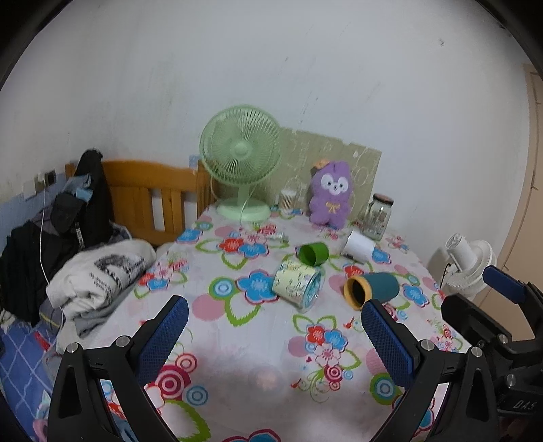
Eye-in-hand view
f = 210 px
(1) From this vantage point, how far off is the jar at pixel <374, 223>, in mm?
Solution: Depth: 611 millimetres.
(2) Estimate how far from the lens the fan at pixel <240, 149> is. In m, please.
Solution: I'd say 0.467 metres.
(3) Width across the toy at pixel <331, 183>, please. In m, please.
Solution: My estimate is 0.124 metres.
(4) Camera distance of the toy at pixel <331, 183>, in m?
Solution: Its depth is about 0.630 metres.
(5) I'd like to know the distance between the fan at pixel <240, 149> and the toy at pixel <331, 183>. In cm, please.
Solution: 31.1 centimetres or so.
